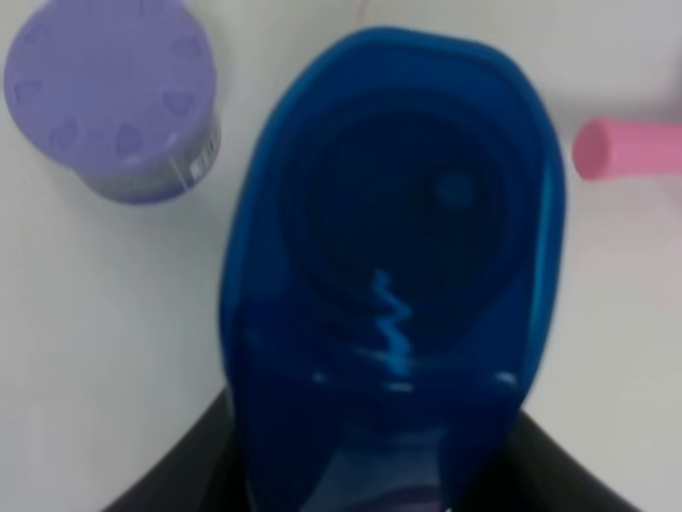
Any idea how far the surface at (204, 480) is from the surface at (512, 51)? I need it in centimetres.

27.7 centimeters

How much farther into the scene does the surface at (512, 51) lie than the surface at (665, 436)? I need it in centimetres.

4.7 centimeters

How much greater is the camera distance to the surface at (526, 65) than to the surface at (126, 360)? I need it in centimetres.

4.7 centimeters

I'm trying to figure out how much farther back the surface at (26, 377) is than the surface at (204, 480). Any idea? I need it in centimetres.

17.1 centimeters

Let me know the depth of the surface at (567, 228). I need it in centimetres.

28.4 centimeters

